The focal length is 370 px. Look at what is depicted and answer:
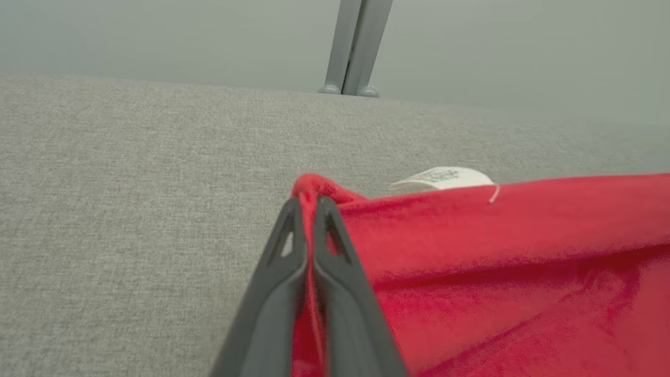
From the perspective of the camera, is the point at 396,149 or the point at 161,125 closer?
the point at 161,125

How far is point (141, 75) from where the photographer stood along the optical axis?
52.7 centimetres

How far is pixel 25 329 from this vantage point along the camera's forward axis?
12.3 centimetres

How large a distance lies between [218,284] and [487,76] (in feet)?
2.131

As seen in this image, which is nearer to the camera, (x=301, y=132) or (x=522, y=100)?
(x=301, y=132)

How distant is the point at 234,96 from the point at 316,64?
1.047 ft

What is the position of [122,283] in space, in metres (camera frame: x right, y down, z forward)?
(-0.086, 0.039, 0.144)

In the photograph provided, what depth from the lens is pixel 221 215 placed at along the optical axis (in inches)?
7.13

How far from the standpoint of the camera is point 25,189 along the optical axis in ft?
0.552

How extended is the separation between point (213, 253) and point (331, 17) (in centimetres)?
47.4

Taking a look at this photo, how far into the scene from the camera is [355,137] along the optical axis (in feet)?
0.860

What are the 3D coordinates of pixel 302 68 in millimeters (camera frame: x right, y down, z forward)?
(-49, -192, 584)

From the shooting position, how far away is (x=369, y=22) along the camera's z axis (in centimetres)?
56.2

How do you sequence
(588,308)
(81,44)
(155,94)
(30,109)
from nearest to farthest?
(588,308), (30,109), (155,94), (81,44)

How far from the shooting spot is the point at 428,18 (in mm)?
578

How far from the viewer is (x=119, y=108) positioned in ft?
0.787

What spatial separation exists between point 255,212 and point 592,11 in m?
0.707

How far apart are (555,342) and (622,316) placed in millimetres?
39

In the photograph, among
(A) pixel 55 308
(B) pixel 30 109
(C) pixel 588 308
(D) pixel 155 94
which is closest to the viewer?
(A) pixel 55 308

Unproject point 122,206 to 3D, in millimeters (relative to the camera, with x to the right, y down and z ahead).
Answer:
(-103, 9, 172)

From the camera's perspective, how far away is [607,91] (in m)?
0.749

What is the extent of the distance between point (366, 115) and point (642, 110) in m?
0.802

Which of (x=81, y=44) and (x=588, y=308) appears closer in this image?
(x=588, y=308)
